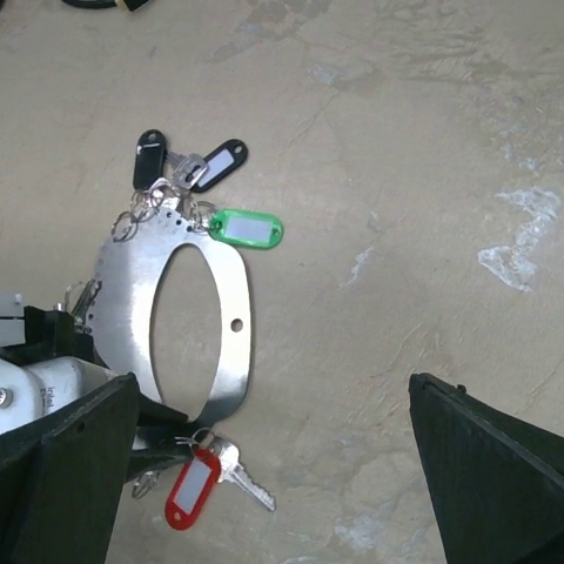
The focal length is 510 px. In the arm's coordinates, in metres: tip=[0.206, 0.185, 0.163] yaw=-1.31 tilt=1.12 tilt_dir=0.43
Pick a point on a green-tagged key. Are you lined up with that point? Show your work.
Green-tagged key: pixel (243, 227)
Where the gripper would land if lowered straight down: (362, 406)
Error right in the image ~ -0.070 m
Error up in the image ~ 0.113 m
Image right, in the arm's axes = (cos(yaw), sin(yaw)) = (cos(-1.31), sin(-1.31)) = (0.258, -0.966)
Image up, in the arm's axes = (-sin(yaw), cos(yaw)) = (0.966, 0.258)
Move = error right * image right + error up * image up = -0.070 * (0.258, -0.966) + 0.113 * (0.966, 0.258) = (0.091, 0.097) m
Goal = tip + move = (0.206, 0.185) + (0.091, 0.097) = (0.297, 0.282) m
Distance to move = sqrt(0.091**2 + 0.097**2) = 0.133 m
Lined up (within 0.02 m)? 0.133 >= 0.02, so no
